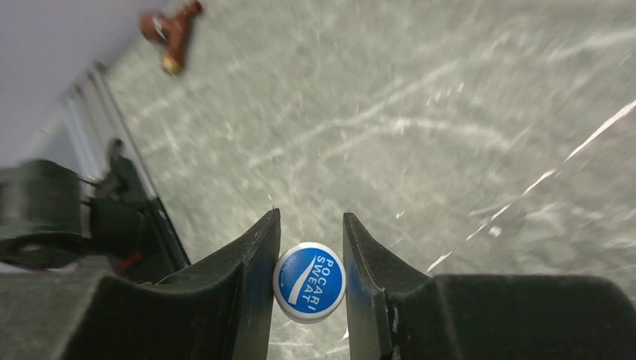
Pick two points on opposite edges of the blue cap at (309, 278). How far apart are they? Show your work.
True size ≈ 2.9 cm
Edges: (309, 242), (309, 322)
Size in pixels = 322 - 242 = 80 px
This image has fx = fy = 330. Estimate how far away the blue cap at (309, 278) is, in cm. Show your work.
Distance from the camera = focal length * true size / size in pixels = 330 * 2.9 / 80 = 12.0 cm
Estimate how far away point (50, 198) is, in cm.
27.9
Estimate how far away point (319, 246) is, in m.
0.129
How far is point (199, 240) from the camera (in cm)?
35.8
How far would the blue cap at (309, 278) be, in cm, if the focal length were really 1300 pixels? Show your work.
Distance from the camera = focal length * true size / size in pixels = 1300 * 2.9 / 80 = 47.1 cm
